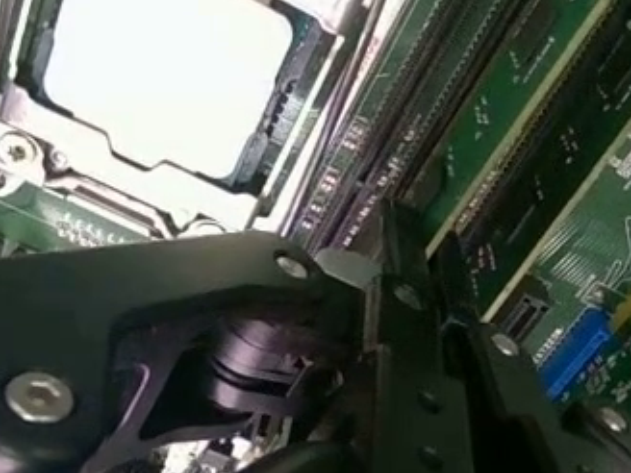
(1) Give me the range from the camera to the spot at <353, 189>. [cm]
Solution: Around 17.2 cm.
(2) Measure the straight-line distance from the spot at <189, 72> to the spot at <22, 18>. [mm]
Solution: Around 35 mm.
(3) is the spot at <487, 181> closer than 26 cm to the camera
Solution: Yes.
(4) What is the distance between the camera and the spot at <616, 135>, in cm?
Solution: Around 13.0 cm.
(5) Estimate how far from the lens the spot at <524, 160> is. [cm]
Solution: Around 16.0 cm.
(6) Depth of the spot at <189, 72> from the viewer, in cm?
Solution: Around 15.7 cm.
